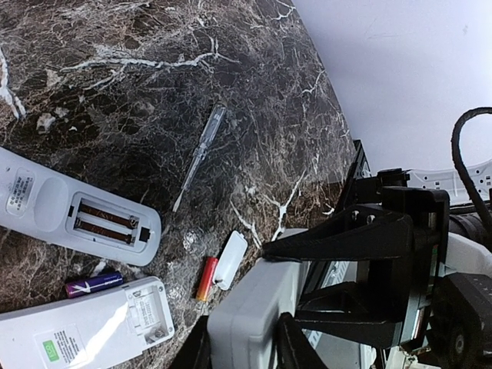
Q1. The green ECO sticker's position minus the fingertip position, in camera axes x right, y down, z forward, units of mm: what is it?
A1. (-121, 45, 20)

